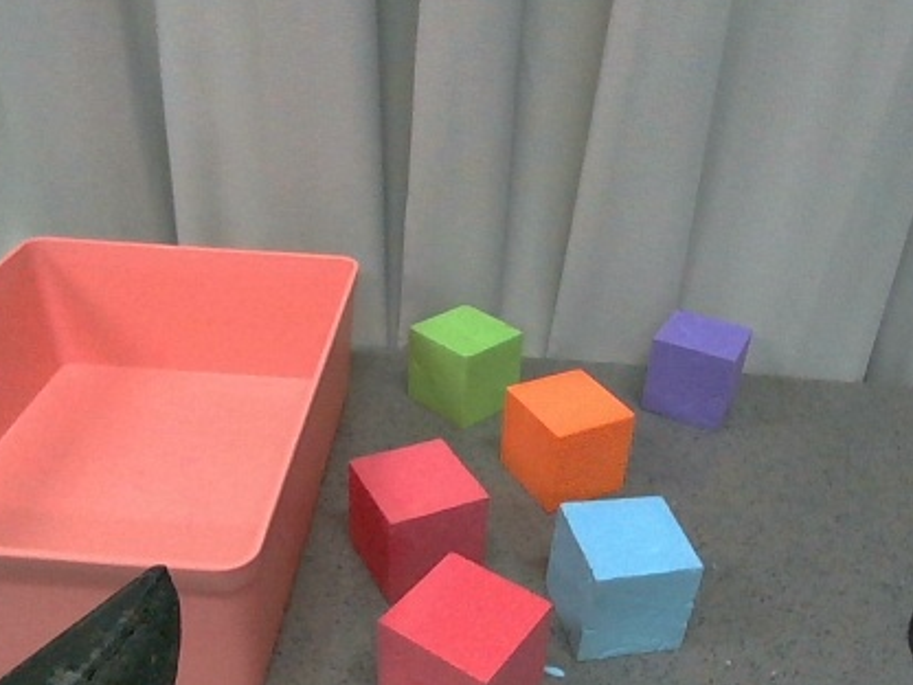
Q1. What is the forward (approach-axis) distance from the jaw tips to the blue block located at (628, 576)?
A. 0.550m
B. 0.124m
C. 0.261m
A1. C

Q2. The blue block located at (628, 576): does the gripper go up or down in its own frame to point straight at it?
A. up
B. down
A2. B

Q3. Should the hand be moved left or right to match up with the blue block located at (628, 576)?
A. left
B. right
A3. B

